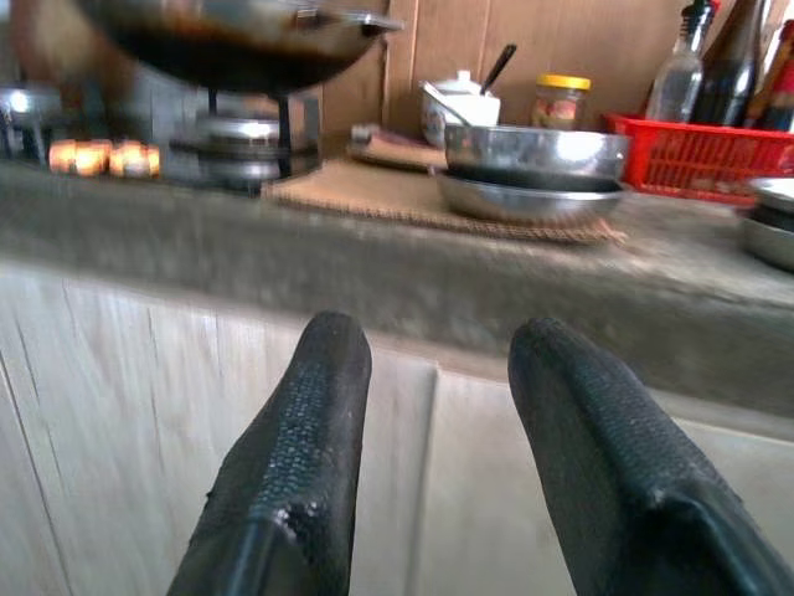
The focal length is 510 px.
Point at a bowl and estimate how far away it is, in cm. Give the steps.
Position in the image: (480, 152)
Edge pixels: (445, 151), (624, 164)
Size in the image = √((624 − 445)² + (164 − 151)²) = 179 px
Real size ≈ 14.6 cm
Depth = focal length × real size / size in the image = 510 × 14.6 / 179 = 41.6 cm
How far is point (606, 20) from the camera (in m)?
0.761
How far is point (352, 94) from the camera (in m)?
0.864
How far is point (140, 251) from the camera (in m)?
0.429
